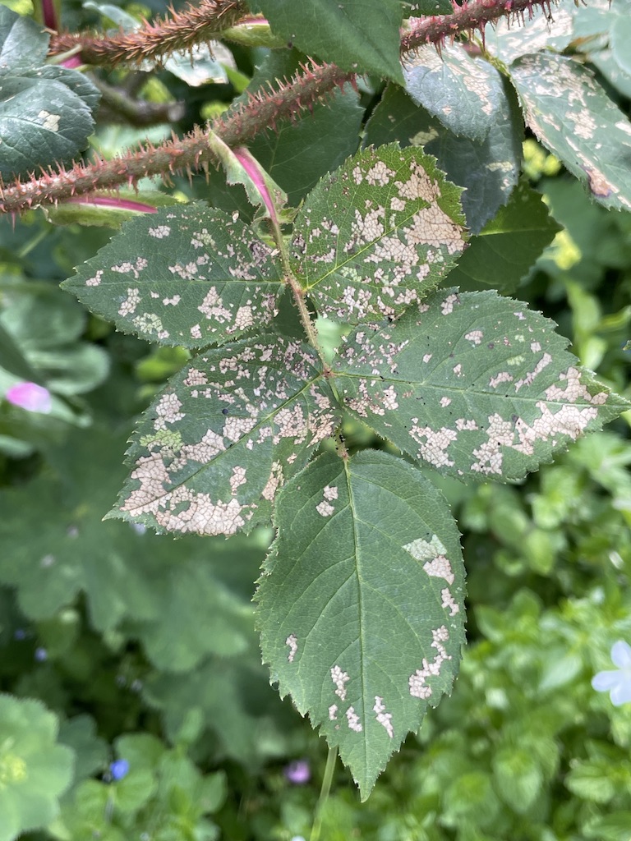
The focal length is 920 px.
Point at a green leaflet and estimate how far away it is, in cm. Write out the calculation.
Position in the image: (362, 602)
Opposite edges: (360, 453), (365, 797)
Apparent size = √((365 − 360)² + (797 − 453)²) = 344 px
Real size ≈ 5.8 cm
Depth = focal length × real size / apparent size = 920 × 5.8 / 344 = 15.5 cm
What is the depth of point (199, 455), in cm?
15.3
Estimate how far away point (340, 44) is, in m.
0.15
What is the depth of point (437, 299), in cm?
16.3
